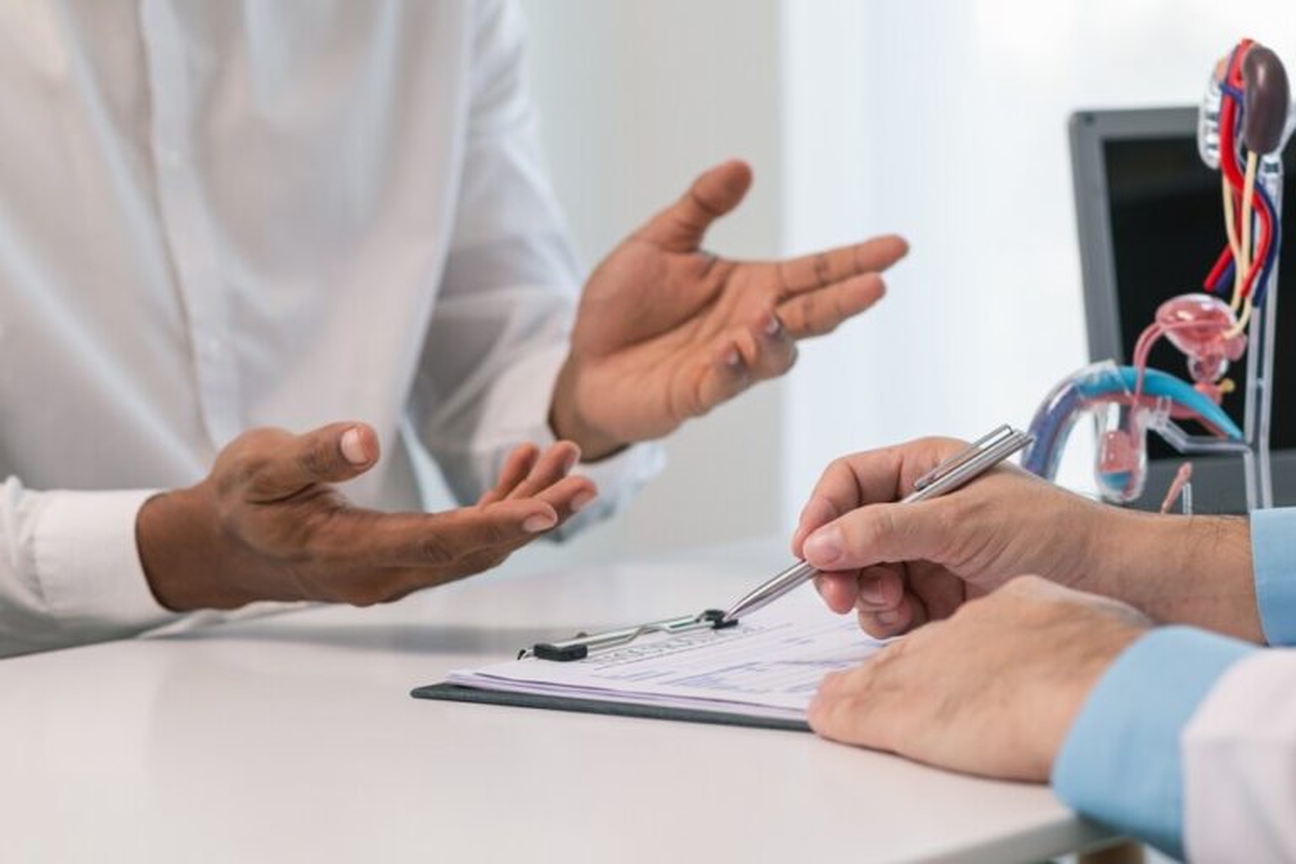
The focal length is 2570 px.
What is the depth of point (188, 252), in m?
1.921
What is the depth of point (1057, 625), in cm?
105.4
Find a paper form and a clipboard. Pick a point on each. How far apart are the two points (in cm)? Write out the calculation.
Paper form: at (706, 664), depth ≈ 120.9 cm
Clipboard: at (603, 706), depth ≈ 114.7 cm
Difference in the image plane ≈ 4.9 cm
Depth difference = 120.9 - 114.7 = 6.2 cm
Straight-line distance = √(difference in the image plane² + depth difference²) = √(4.9² + 6.2²) = 7.9 cm
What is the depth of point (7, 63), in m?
1.836
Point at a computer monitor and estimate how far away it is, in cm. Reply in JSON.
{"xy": [1161, 264], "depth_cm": 179.5}
